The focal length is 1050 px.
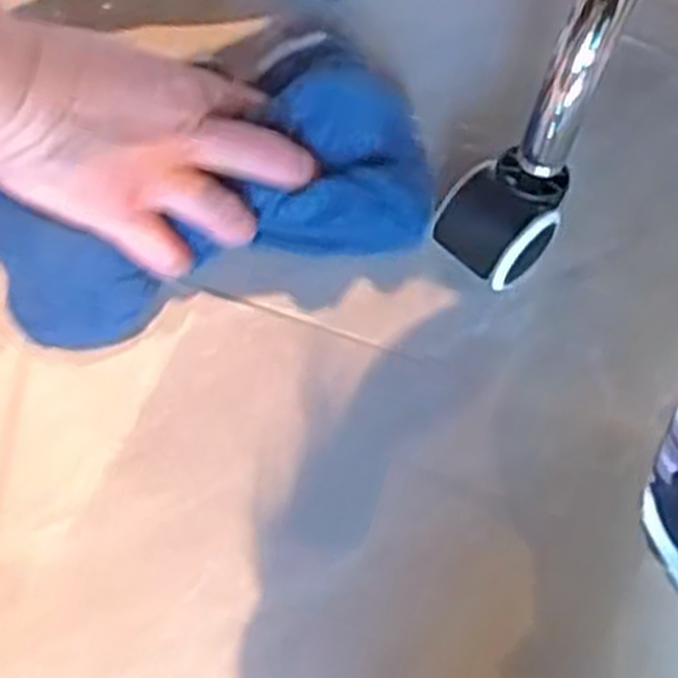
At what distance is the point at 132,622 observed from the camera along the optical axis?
16.62 inches

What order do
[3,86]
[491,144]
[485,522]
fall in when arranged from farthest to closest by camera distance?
[491,144] > [485,522] > [3,86]

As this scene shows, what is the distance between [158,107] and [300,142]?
8.1 centimetres

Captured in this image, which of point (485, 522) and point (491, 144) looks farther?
point (491, 144)

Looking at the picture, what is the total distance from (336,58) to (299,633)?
291 millimetres

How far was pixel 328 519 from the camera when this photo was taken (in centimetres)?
44.7

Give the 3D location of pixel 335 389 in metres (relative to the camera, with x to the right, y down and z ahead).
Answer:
(-0.002, 0.023, 0.476)

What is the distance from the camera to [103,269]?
17.77 inches

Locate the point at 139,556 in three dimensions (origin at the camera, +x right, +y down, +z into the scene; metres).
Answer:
(-0.083, 0.090, 0.435)

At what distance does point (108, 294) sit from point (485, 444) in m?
0.18

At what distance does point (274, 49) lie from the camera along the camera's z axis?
551 millimetres

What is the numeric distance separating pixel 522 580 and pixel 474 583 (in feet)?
0.07

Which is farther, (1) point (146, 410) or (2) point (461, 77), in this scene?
(2) point (461, 77)

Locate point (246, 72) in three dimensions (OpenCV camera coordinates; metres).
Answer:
(-0.048, -0.136, 0.533)

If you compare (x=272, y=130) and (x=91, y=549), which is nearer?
(x=91, y=549)

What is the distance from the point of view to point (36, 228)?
448mm

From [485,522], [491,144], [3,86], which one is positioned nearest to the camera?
[3,86]

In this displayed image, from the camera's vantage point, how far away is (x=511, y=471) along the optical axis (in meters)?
0.47

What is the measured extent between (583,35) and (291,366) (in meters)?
0.19

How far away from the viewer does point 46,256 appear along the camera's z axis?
1.482 feet

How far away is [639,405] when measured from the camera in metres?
0.48

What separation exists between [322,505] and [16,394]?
144 mm

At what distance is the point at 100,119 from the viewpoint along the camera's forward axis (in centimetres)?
43.3
